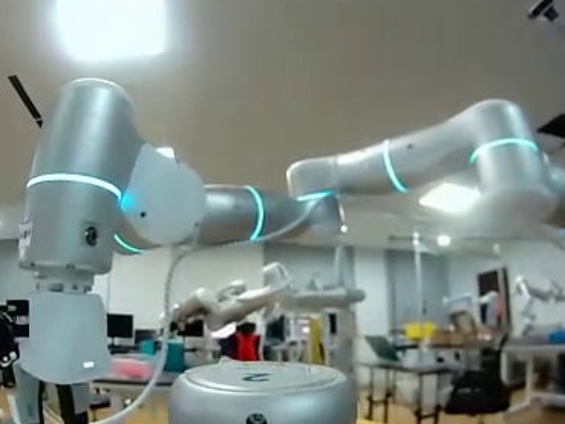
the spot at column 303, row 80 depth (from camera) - 2.26 metres
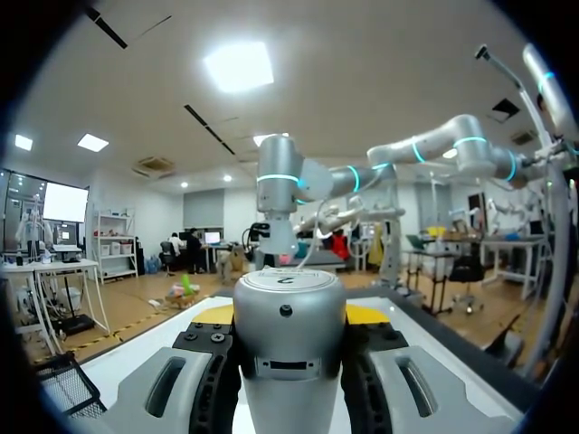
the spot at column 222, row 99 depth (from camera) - 1.91 metres
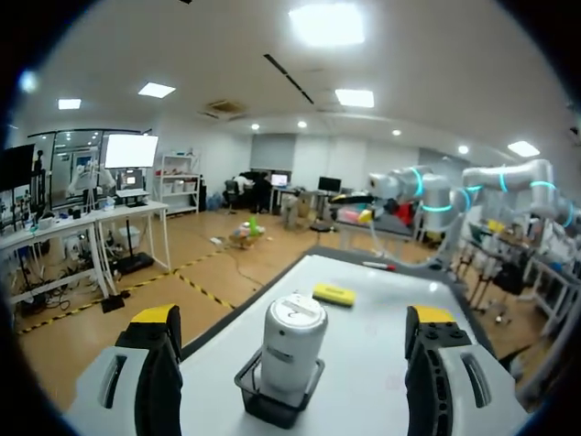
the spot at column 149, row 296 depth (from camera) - 1.30 metres
